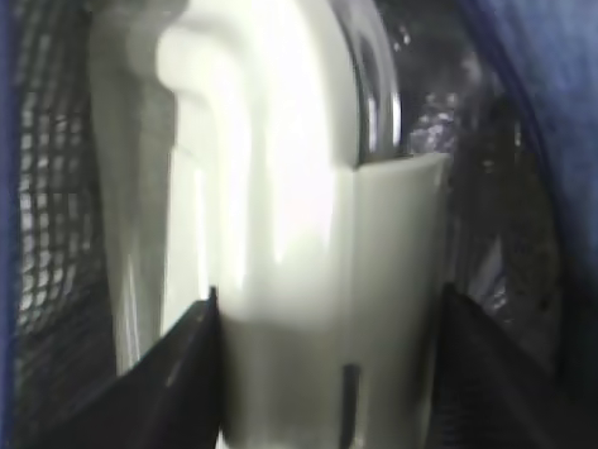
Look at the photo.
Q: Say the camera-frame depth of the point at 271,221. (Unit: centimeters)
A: 9.5
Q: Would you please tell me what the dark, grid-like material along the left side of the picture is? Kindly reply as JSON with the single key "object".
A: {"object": "mesh"}
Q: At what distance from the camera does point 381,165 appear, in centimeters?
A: 8.9
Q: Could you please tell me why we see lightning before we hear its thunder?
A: Light travels much faster through air than sound does.
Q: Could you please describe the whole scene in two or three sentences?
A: A blurry close-up shows a pale, whitish object with a curved upper part, held between two dark gripper fingers. Around it are clear, shiny plastic-like surfaces, with dark mesh on the left and blue edging along the sides.
